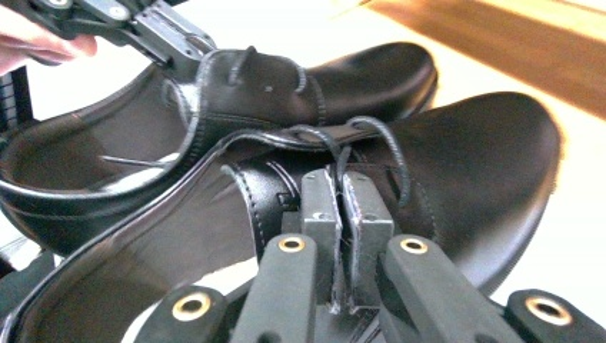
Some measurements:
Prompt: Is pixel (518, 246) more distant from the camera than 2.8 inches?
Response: Yep.

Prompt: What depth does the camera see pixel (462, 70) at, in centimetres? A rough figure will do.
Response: Approximately 27 centimetres.

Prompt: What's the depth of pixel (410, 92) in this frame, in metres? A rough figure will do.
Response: Maybe 0.22 metres.

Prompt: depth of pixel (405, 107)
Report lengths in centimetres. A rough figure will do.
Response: 22 centimetres from the camera.

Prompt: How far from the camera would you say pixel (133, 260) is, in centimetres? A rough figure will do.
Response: Somewhere near 11 centimetres.

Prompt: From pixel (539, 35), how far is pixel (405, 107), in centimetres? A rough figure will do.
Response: 18 centimetres or so.

